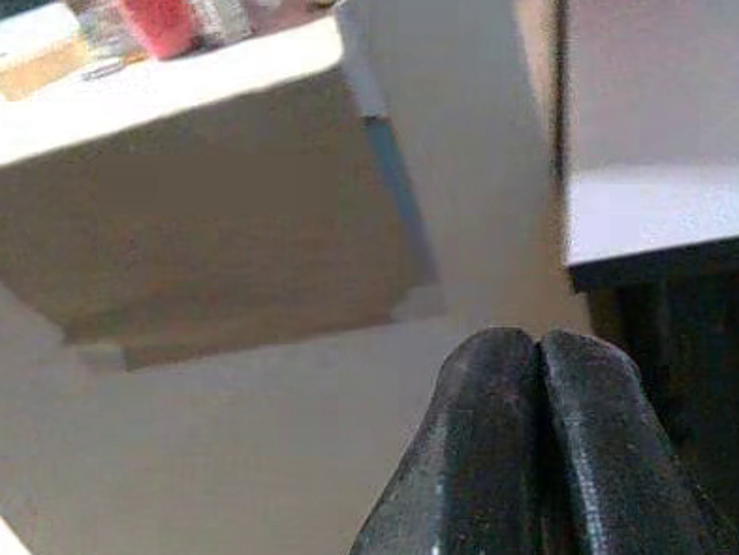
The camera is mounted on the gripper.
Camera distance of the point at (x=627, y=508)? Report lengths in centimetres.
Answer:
Its depth is about 6 centimetres.
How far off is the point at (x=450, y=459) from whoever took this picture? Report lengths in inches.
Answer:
Estimated at 3 inches.
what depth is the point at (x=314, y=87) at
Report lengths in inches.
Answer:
The camera is 19 inches from the point at (x=314, y=87).
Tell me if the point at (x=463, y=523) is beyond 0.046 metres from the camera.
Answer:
yes
